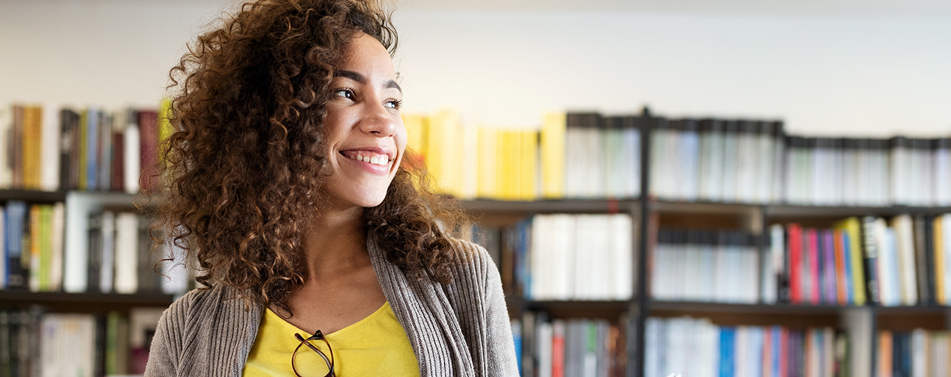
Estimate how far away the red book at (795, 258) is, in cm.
231.2
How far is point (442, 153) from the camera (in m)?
2.311
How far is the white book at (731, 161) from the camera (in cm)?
232.4
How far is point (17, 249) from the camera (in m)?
2.232
